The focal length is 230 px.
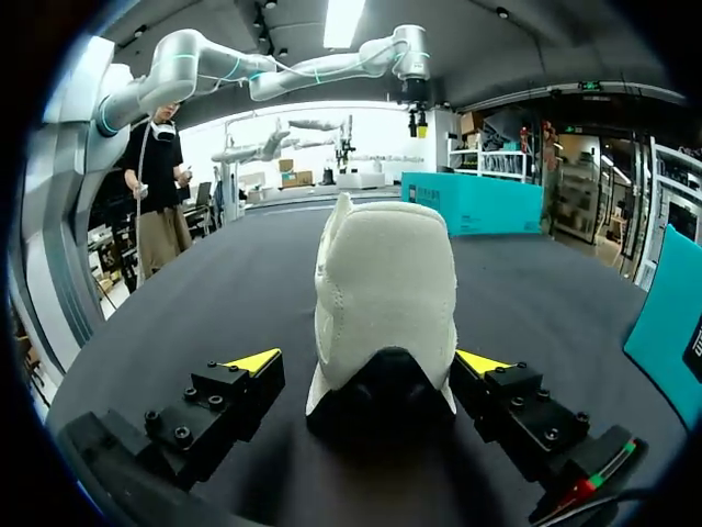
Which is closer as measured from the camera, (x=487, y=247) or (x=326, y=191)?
(x=487, y=247)

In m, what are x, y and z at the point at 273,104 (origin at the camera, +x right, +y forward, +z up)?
(-1.970, 3.596, 3.439)

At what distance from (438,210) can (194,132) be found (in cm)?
568.4

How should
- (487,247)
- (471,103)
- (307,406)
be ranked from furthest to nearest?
(471,103)
(487,247)
(307,406)

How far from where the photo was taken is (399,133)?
4.353 metres

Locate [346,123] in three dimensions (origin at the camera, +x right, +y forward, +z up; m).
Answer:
(-0.170, 1.505, 1.121)

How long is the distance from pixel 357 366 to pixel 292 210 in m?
0.895

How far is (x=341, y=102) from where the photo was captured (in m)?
3.878

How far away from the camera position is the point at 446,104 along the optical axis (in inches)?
160.15

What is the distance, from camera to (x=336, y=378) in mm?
94

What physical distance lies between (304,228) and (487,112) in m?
5.325

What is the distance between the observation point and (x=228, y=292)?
10.47 inches

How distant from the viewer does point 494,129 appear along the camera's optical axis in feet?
8.851

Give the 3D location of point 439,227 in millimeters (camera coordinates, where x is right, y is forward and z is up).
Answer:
(29, 89, 17)

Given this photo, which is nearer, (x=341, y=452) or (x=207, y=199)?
(x=341, y=452)

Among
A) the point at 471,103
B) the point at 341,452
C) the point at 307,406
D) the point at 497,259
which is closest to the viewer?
the point at 341,452

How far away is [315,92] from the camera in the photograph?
3.665m

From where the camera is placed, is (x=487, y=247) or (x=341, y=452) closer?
(x=341, y=452)

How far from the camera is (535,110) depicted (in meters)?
2.009

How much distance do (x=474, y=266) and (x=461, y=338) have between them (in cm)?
17.7

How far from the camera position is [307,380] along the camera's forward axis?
148 mm

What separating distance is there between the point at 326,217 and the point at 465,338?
59.0cm

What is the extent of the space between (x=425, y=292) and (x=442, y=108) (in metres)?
5.789
